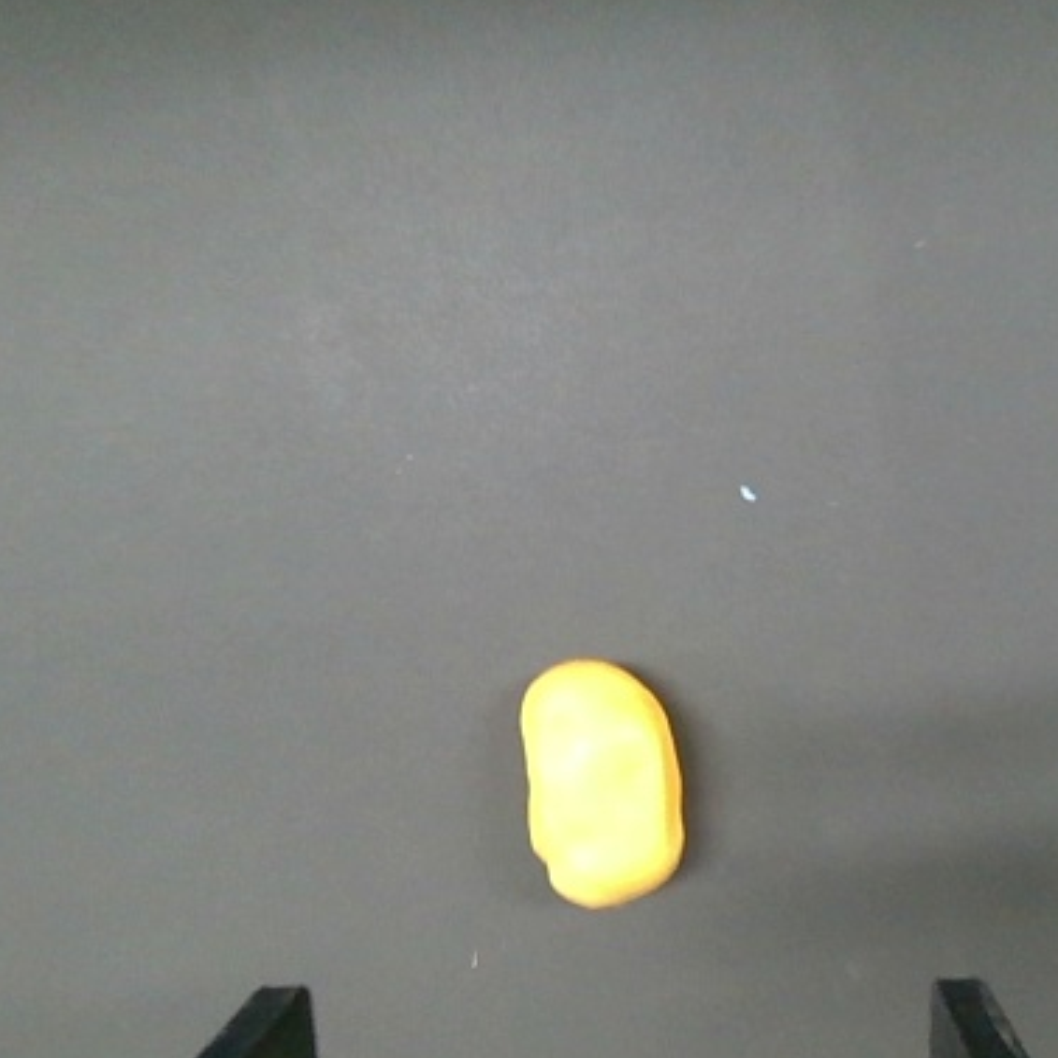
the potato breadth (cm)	5.9
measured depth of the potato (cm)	40.4
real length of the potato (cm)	9.4
